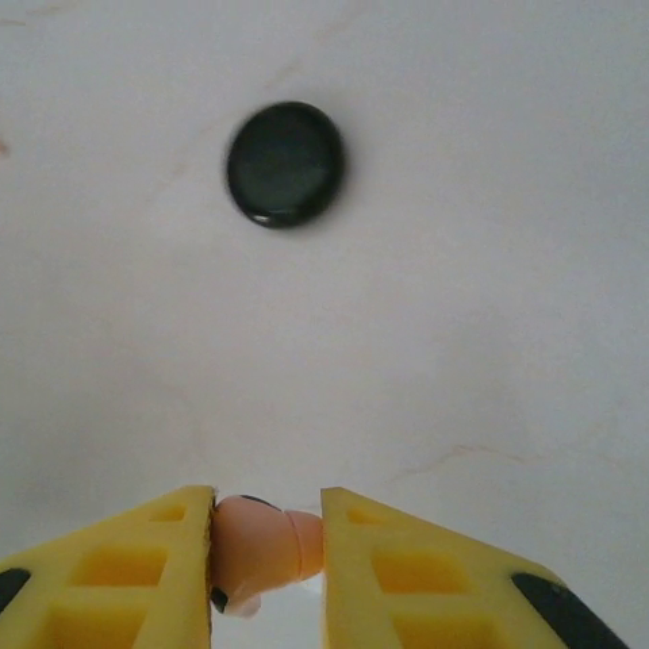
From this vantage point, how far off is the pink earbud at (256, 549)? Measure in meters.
Maybe 0.084 m.

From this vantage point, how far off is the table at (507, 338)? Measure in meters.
Maybe 0.191 m.

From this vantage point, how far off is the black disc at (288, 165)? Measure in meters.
Maybe 0.202 m.

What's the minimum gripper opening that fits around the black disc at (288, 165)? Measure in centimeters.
4.7 cm wide.

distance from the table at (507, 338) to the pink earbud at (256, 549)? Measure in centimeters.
roughly 14.2 cm

